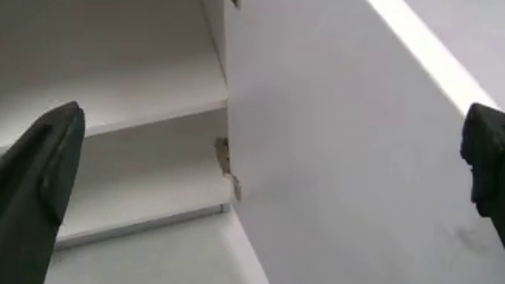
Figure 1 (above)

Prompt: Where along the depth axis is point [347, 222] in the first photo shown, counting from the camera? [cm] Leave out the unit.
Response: 39.8

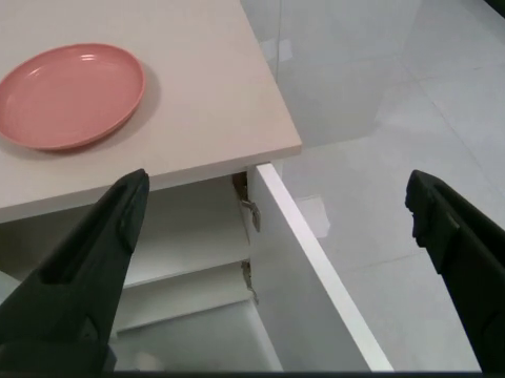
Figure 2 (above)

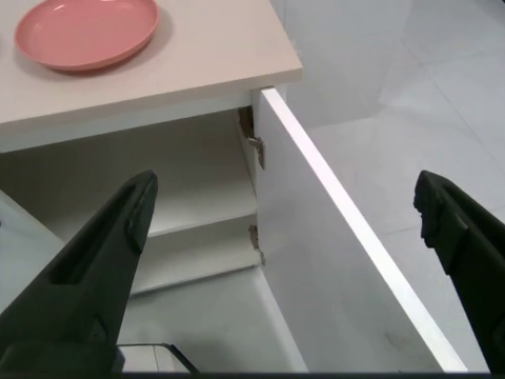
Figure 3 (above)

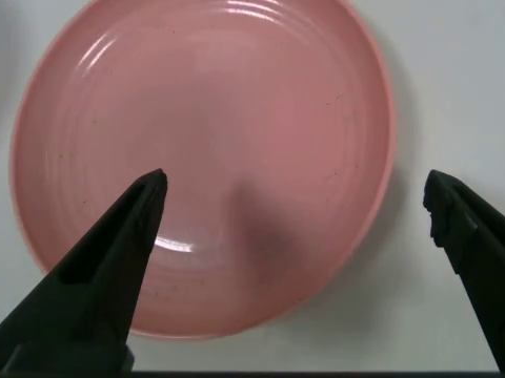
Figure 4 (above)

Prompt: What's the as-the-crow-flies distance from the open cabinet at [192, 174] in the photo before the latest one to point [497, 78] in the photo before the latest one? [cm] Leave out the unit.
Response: 140.1

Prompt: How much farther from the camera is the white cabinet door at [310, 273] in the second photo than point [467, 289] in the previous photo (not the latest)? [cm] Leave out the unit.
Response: 22.2

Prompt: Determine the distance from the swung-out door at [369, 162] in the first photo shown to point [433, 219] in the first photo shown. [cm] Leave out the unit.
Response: 6.0

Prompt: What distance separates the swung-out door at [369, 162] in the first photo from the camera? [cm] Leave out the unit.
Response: 32.2

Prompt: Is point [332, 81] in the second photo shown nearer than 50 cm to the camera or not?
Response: no

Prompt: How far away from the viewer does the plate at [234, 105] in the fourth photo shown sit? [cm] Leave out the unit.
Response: 15.7

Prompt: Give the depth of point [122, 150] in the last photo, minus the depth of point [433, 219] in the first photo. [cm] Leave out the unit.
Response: -10.8

